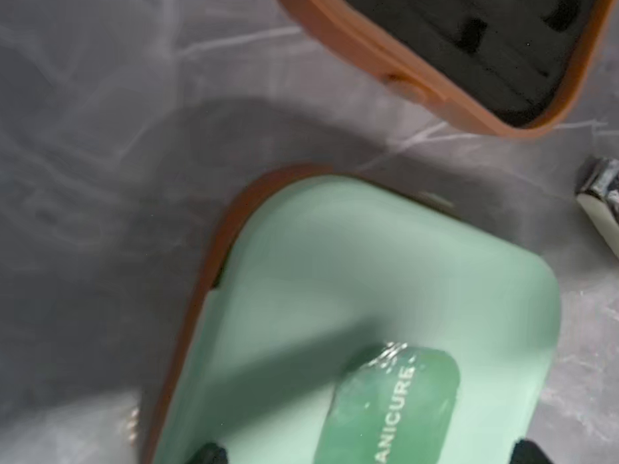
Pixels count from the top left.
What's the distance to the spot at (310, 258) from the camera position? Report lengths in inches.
4.0 inches
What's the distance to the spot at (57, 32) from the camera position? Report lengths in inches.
3.8 inches
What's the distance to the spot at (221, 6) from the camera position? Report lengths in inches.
4.1 inches
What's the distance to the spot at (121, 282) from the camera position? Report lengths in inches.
4.4 inches
